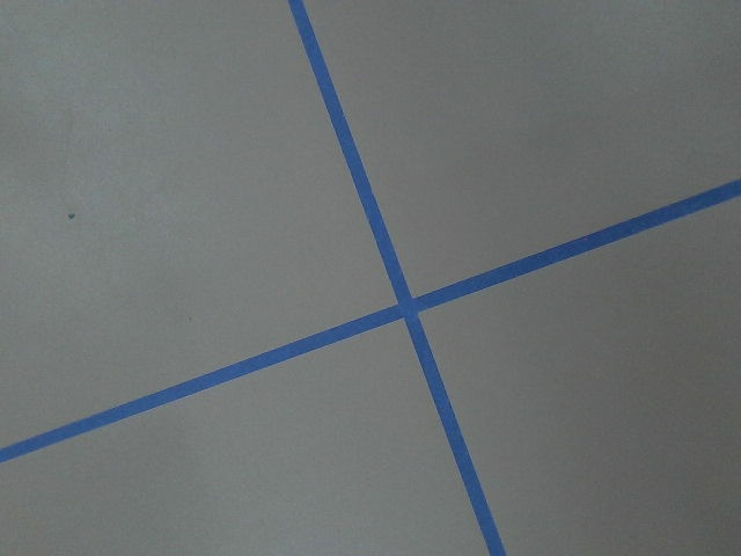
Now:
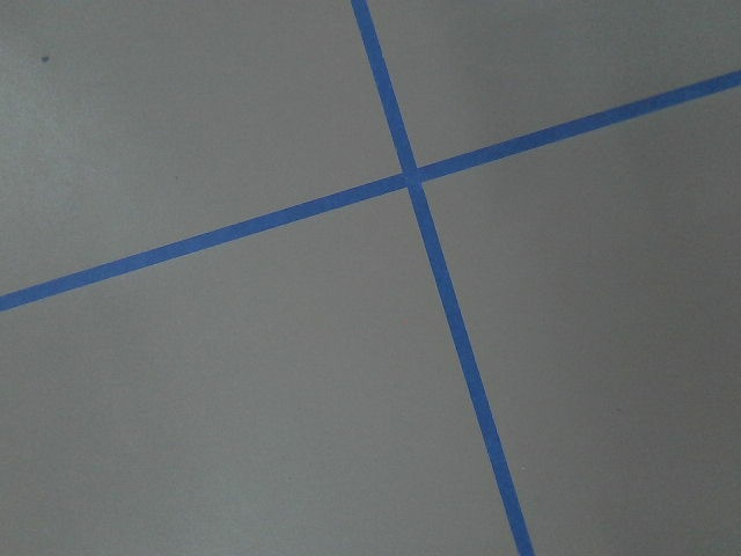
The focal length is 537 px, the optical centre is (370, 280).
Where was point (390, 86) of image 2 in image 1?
[382, 221]
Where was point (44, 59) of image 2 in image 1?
[70, 216]
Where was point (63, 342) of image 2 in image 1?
[97, 474]
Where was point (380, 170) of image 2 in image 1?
[376, 303]
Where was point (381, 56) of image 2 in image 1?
[371, 192]
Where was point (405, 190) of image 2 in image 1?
[402, 321]
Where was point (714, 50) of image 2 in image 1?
[713, 159]
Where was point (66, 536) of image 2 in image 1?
out of view
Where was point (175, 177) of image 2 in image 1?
[188, 319]
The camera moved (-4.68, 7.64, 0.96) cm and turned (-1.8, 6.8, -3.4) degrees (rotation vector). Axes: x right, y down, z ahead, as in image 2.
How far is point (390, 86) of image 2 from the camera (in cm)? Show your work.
In image 1: (382, 221)
Lens distortion: small
Corrected for the turn = (382, 221) rotated by (1.8, -6.8, 3.4) degrees = (322, 203)
Shift in y = 203 - 86 = 117 px
Pixels from centre = 203 - 280 = -77 px
Depth = (focal length × move down - pixels from centre × move ahead) / shift = (537 × 7.64 - (-77) × 0.96) / 117 = (4102.68 - (-73.92)) / 117 = 4176.6 / 117 = 35.7 cm
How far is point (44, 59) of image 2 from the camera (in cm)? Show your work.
In image 1: (70, 216)
Lens distortion: small
Corrected for the turn = (70, 216) rotated by (1.8, -6.8, 3.4) degrees = (-16, 172)
Shift in y = 172 - 59 = 113 px
Pixels from centre = 172 - 280 = -108 px
Depth = (focal length × move down - pixels from centre × move ahead) / shift = (537 × 7.64 - (-108) × 0.96) / 113 = (4102.68 - (-103.68)) / 113 = 4206.36 / 113 = 37.2 cm
